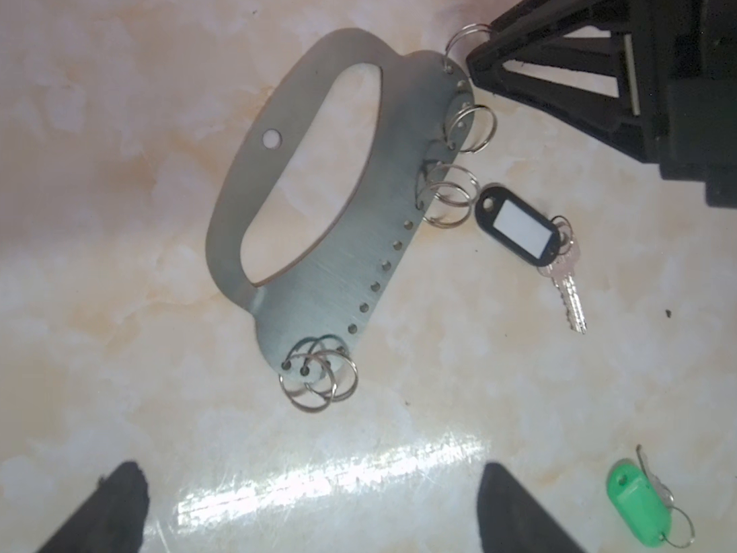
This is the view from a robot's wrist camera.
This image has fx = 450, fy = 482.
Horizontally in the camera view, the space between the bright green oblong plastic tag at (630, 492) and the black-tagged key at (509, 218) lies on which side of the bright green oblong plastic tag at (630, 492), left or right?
left
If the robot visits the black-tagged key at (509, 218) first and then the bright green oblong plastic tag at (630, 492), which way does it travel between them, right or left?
right
